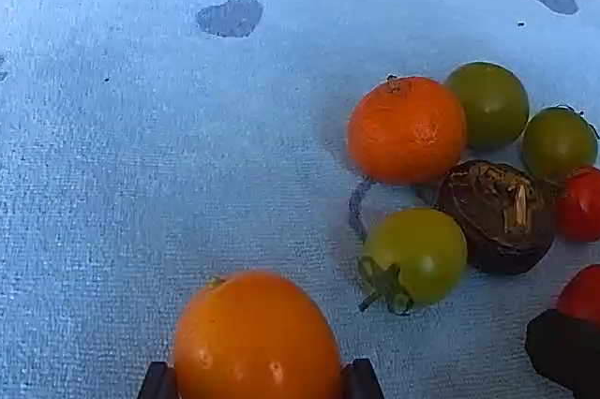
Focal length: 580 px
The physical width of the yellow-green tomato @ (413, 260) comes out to 30 mm.
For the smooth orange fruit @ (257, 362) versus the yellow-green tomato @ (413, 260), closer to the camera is the smooth orange fruit.
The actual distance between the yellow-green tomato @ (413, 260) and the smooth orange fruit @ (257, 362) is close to 58 mm.
